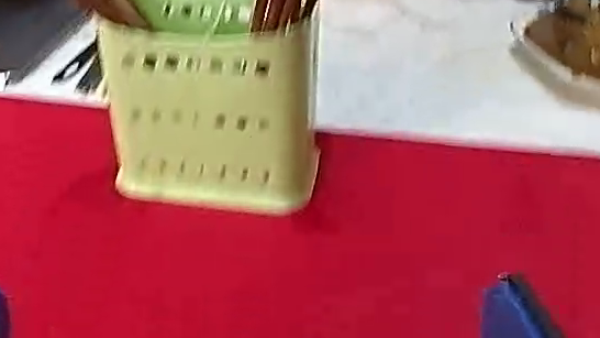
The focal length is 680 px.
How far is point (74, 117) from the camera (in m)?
0.577
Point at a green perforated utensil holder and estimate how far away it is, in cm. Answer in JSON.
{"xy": [212, 106], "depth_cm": 43.5}
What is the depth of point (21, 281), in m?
0.410
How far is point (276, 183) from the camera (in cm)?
45.8
